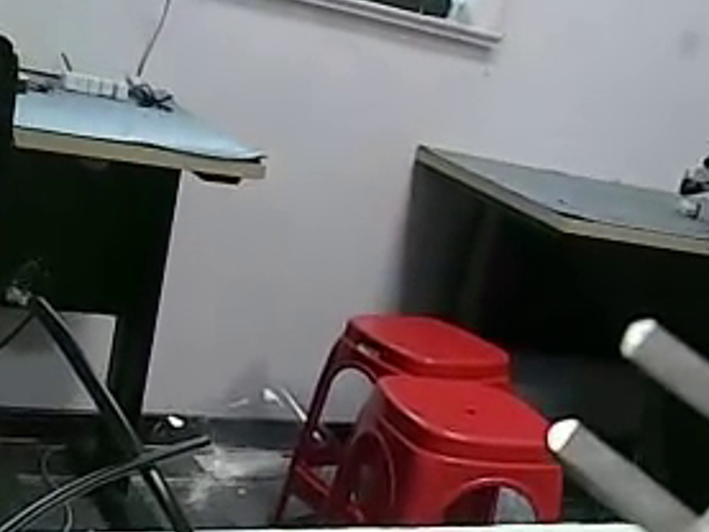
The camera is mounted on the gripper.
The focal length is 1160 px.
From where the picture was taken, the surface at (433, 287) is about 174 cm away.
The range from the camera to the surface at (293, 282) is 165 cm.
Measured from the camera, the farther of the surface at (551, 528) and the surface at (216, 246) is the surface at (216, 246).
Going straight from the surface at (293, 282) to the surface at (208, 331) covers 14 cm.
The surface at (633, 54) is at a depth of 174 cm.
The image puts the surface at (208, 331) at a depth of 163 cm.
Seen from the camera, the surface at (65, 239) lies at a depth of 113 cm.
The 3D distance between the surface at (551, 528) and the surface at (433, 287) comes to 123 cm.
